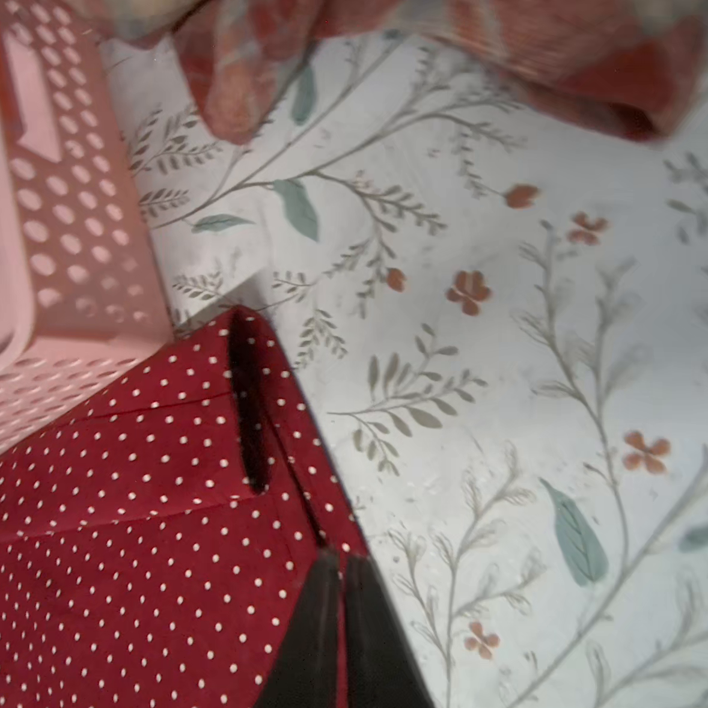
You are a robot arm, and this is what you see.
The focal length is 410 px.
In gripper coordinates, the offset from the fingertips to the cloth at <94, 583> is 156 mm to the left, 140 mm down and 97 mm forward.
